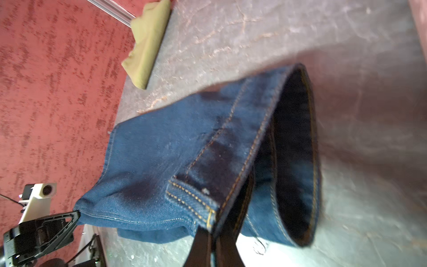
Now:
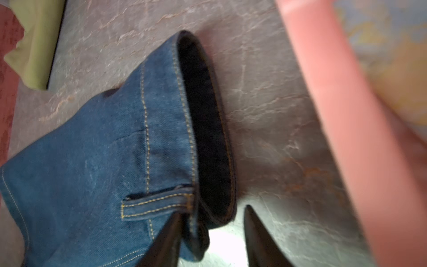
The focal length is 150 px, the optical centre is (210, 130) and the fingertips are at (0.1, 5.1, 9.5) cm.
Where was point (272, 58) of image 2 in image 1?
[406, 87]
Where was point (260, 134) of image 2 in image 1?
[378, 170]
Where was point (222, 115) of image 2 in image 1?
[314, 142]
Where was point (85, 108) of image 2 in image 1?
[183, 102]
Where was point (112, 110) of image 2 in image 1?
[207, 111]
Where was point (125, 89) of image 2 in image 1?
[223, 98]
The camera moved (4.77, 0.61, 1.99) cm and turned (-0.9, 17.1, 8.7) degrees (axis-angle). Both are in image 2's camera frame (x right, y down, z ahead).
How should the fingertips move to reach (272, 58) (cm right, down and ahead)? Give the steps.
In image 1: (406, 87)
Lens distortion: small
Corrected for the turn = (406, 87) rotated by (0.9, -17.1, -8.7) degrees = (312, 76)
Disparity in x = 312 − 272 = 40 px
Pixels from centre = 312 − 210 = 102 px
Depth = (focal length × move right − pixels from centre × move ahead) / disparity = (150 × 4.77 − 102 × 1.99) / 40 = (715.5 − 202.98) / 40 = 512.52 / 40 = 12.8 cm
Right of the camera ≈ 5.3 cm
Down from the camera ≈ -5.8 cm
From the fingertips = (right, down, depth) − fingertips = (5.3, -5.8, 12.8) − (0.1, 5.1, 9.5) = (5.2, -10.9, 3.3) cm
If I closed now, would that point be between the fingertips? no
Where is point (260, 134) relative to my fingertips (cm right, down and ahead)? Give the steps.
In image 1: (378, 170)
Lens distortion: small
Corrected for the turn = (378, 170) rotated by (0.9, -17.1, -8.7) degrees = (303, 142)
Disparity in x = 303 − 260 = 43 px
Pixels from centre = 303 − 210 = 93 px
Depth = (focal length × move right − pixels from centre × move ahead) / disparity = (150 × 4.77 − 93 × 1.99) / 43 = (715.5 − 185.07) / 43 = 530.43 / 43 = 12.3 cm
Right of the camera = (x − centre x) × depth / focal length = (260 − 210) × 12.3 / 150 = 4.1 cm
Down from the camera = (y − centre y) × depth / focal length = (134 − 130) × 12.3 / 150 = 0.3 cm
From the fingertips = (right, down, depth) − fingertips = (4.1, 0.3, 12.3) − (0.1, 5.1, 9.5) = (4.0, -4.8, 2.8) cm
If I closed now, would that point be between the fingertips? no
